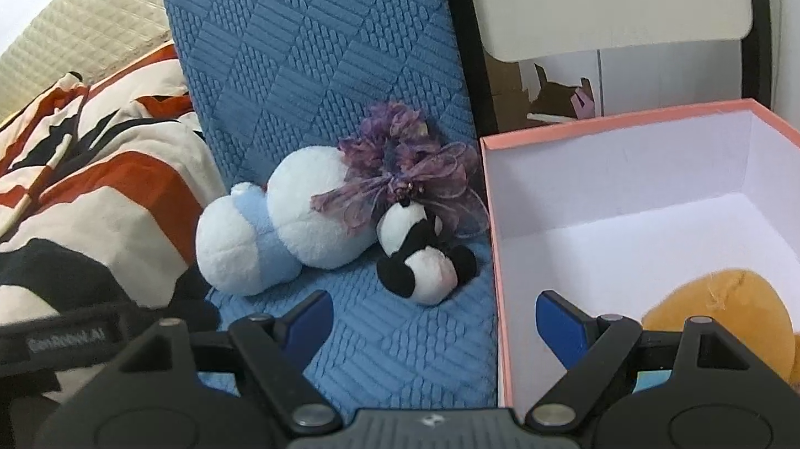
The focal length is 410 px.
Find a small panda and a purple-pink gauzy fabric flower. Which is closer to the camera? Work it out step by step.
Small panda: pixel (420, 268), depth ~ 34.8 cm
Purple-pink gauzy fabric flower: pixel (393, 161), depth ~ 40.3 cm
Depths: 34.8 < 40.3
Closer: small panda
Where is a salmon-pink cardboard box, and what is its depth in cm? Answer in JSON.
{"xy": [607, 213], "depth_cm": 40.6}
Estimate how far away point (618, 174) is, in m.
0.379
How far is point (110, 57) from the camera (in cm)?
85.7
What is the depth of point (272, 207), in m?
0.402
